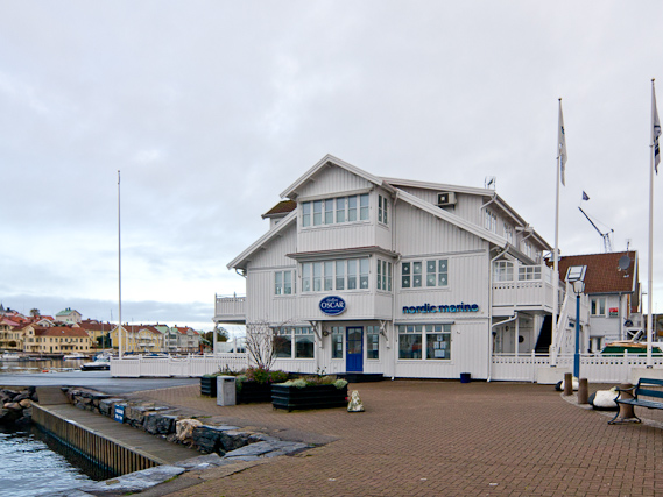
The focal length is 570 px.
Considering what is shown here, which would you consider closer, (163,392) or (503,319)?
(163,392)

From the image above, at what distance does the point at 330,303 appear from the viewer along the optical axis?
25383 mm

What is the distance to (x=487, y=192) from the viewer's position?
25728mm

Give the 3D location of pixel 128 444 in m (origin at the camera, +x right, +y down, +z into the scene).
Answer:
(-4.85, 4.69, 13.72)

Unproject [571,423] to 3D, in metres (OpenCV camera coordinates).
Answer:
(4.90, 3.57, 11.46)

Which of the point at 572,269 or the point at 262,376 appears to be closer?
the point at 262,376

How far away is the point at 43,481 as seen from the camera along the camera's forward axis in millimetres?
14220

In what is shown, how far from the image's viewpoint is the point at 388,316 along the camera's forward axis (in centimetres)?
2527

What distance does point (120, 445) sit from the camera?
13.4m

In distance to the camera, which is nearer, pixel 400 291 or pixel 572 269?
pixel 400 291

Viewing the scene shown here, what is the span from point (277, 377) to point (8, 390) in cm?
1644

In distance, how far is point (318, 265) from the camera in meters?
26.2

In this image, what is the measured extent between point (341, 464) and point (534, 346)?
21.1m

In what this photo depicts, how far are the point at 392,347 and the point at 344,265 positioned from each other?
4262 mm

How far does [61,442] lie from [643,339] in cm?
3763

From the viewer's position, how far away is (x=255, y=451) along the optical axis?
9.67m

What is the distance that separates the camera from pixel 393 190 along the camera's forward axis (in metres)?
25.3

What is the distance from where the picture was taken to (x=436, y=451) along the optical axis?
9126 millimetres

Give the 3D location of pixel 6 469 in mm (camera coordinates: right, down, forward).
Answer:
(-8886, 6056, 15739)

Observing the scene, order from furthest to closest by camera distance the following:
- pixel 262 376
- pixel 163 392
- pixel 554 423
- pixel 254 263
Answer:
1. pixel 254 263
2. pixel 163 392
3. pixel 262 376
4. pixel 554 423

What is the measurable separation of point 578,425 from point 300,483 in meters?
6.52

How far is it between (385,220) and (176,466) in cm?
1786

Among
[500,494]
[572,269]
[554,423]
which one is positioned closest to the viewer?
[500,494]
